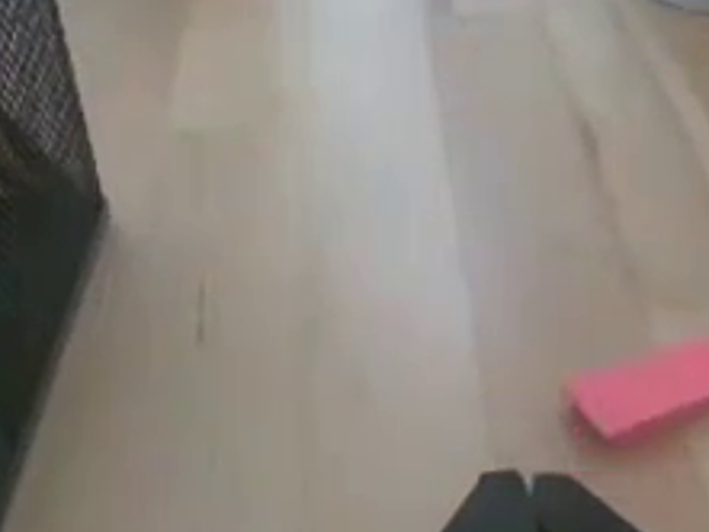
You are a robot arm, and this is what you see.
Prompt: Give me the depth of point (569, 4).
A: 10.9 cm
B: 5.4 cm
C: 21.9 cm
D: 44.0 cm
Response: D

Prompt: Can you estimate how far point (640, 431) is from point (277, 286)?
A: 2.5 cm
B: 23.1 cm
C: 5.2 cm
D: 11.0 cm
Response: D

Prompt: Pick the farther one: point (640, 431) or point (482, 56).
A: point (482, 56)
B: point (640, 431)
Response: A

Prompt: Not the pixel distance, the real one: how far is point (364, 463) from point (392, 491)?
Response: 1.1 cm.

Prompt: Estimate how far from the lens point (392, 491) is.
A: 39.6 cm
B: 24.0 cm
Response: B

Prompt: From the camera's viewpoint, is point (75, 251) closer in than point (364, 463)?
A: No
B: Yes
Response: A

